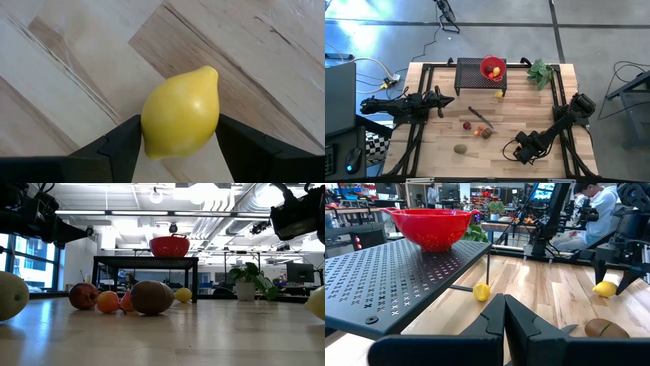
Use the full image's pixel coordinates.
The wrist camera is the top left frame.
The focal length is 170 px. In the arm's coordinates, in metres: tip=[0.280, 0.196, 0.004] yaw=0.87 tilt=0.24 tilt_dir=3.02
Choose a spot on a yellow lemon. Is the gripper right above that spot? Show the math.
Yellow lemon: pixel (180, 113)
Going straight down, the gripper lands at: (181, 119)
Error right in the image ≈ 0.000 m
Error up in the image ≈ 0.011 m
Image right, in the arm's axes = (cos(yaw), sin(yaw)) = (cos(0.87), sin(0.87)) = (0.645, 0.764)
Image up, in the arm's axes = (-sin(yaw), cos(yaw)) = (-0.764, 0.645)
Move = error right * image right + error up * image up = 0.000 * (0.645, 0.764) + 0.011 * (-0.764, 0.645) = (-0.008, 0.007) m
Target = tip + move = (0.280, 0.196) + (-0.008, 0.007) = (0.272, 0.203) m
Distance to move = sqrt((-0.008)^2 + 0.007^2) = 0.011 m
Lined up (within 0.02 m)? 0.011 < 0.02, so yes
